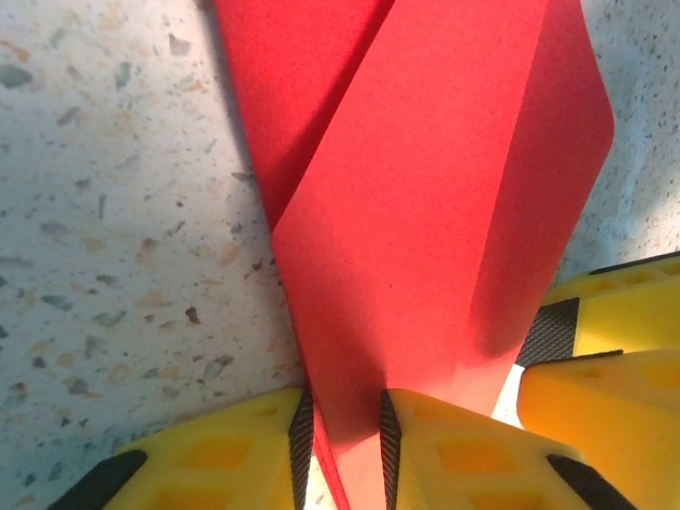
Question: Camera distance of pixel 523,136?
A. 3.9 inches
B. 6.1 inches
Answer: A.

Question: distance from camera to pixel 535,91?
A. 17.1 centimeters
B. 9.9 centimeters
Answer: B.

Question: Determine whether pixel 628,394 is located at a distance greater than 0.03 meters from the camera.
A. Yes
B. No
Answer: A.

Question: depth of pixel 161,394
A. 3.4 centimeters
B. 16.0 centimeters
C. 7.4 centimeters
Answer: C.

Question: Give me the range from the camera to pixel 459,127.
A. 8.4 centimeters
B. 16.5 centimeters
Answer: A.

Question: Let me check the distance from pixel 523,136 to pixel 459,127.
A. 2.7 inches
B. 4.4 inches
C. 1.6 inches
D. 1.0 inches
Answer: D.

